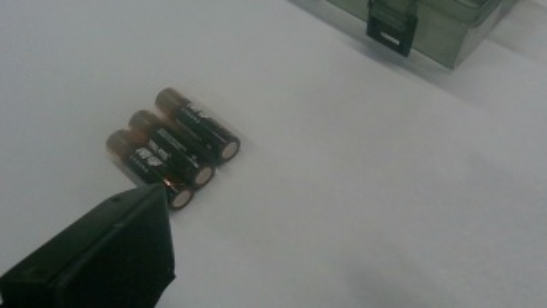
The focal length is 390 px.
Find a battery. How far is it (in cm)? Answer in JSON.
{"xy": [136, 157], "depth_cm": 17.8}
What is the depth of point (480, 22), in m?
0.176
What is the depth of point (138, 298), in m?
0.076
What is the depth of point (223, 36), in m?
0.229
